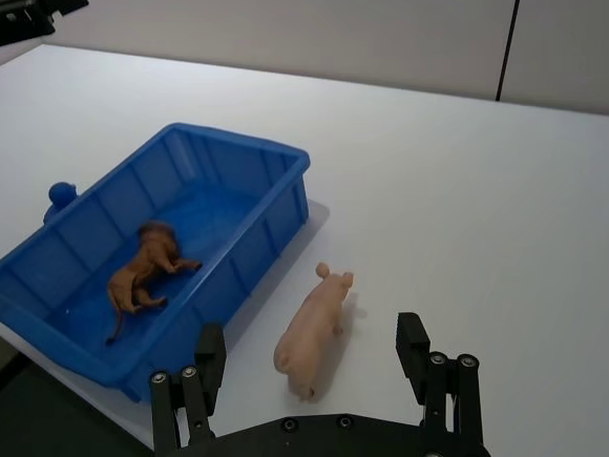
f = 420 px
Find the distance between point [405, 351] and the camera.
I'd say 16.1 cm.
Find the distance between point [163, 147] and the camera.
I'd say 43.3 cm.
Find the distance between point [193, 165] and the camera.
I'd say 46.4 cm.
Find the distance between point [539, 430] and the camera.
I'd say 25.9 cm.
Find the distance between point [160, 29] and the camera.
I'd say 70.7 cm.
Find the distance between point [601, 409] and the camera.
I'd say 26.2 cm.
